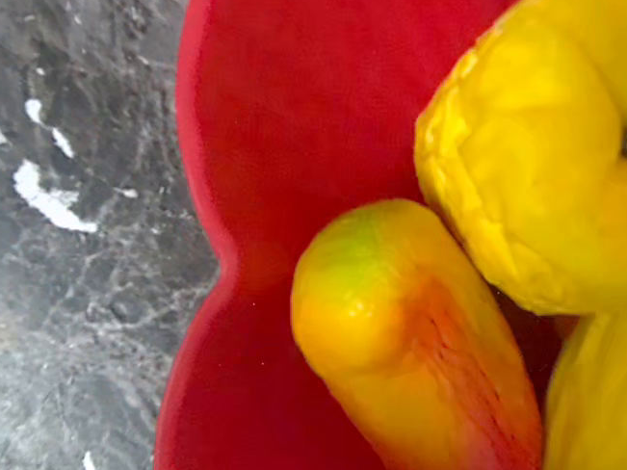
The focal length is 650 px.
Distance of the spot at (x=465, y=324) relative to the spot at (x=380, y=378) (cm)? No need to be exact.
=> 2 centimetres
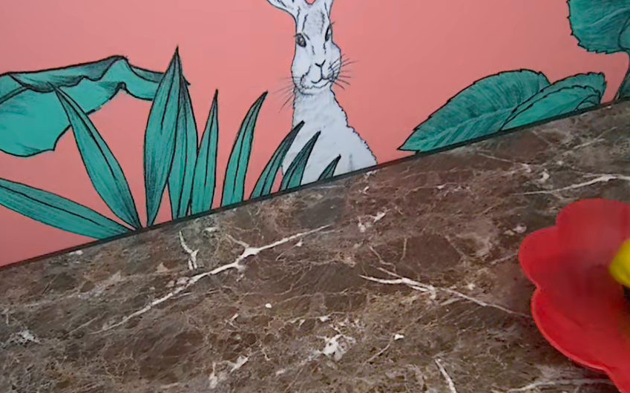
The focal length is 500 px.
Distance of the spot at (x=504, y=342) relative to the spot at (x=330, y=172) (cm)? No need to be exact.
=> 34 centimetres
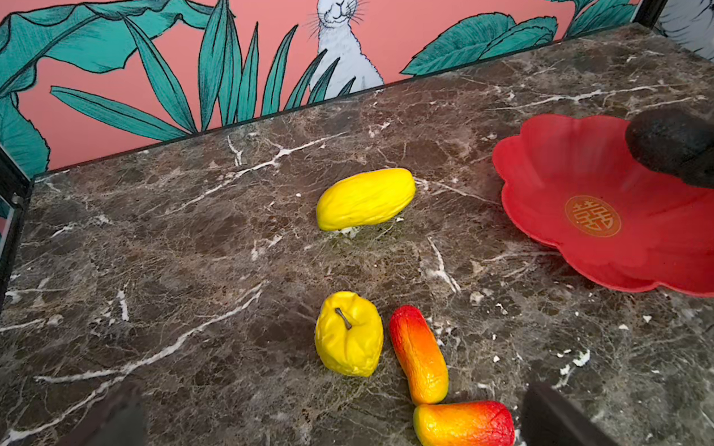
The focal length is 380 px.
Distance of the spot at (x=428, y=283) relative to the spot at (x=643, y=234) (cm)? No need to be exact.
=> 26 centimetres
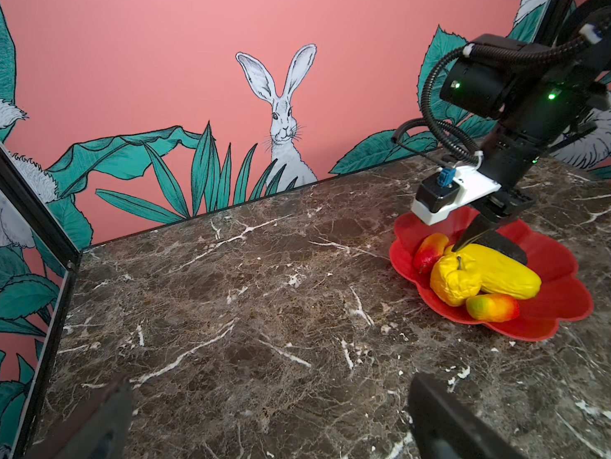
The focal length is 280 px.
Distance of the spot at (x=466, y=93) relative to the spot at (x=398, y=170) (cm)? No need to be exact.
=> 39 centimetres
